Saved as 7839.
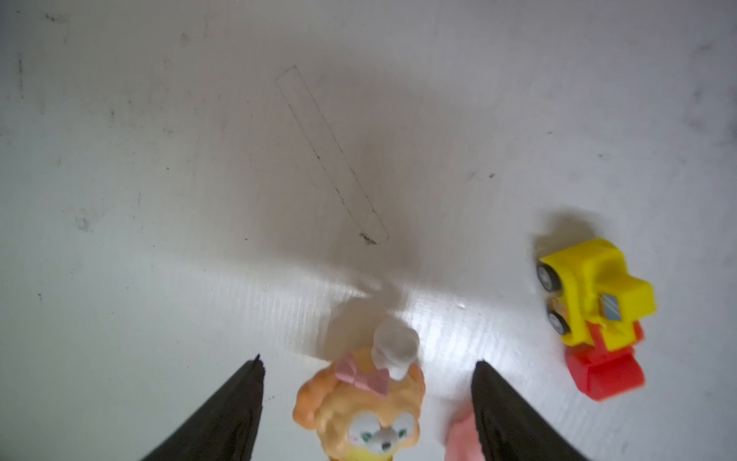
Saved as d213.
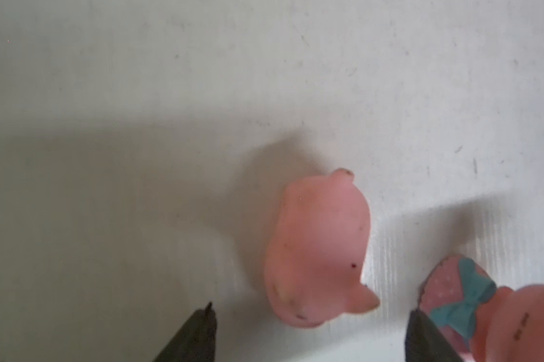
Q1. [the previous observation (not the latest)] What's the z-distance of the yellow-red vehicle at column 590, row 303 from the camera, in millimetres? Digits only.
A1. 109

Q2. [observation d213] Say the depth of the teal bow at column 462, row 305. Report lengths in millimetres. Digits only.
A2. 122

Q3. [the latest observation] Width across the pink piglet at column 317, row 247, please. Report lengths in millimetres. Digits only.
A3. 31

